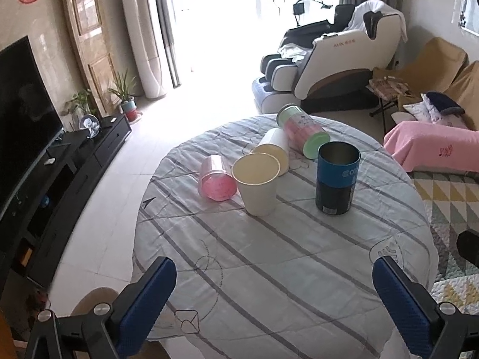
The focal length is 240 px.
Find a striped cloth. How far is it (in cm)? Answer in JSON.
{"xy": [274, 293], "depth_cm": 30.9}
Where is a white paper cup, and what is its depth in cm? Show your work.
Location: (255, 171)
Endpoints: (251, 214), (257, 152)
Apparent size = sqrt((257 - 251)^2 + (214 - 152)^2) = 62 px
True size: about 10.2 cm
Depth = focal length * true size / apparent size = 240 * 10.2 / 62 = 39.5 cm
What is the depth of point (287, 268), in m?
0.335
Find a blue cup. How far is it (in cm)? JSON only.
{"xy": [341, 181], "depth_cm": 34.3}
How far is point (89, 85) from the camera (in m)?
1.499
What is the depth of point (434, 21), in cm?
134.1
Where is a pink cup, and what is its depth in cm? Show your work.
Location: (216, 183)
Endpoints: (203, 160), (224, 200)
Apparent size = sqrt((224 - 203)^2 + (200 - 160)^2) = 45 px
True size: about 8.2 cm
Depth = focal length * true size / apparent size = 240 * 8.2 / 45 = 43.7 cm
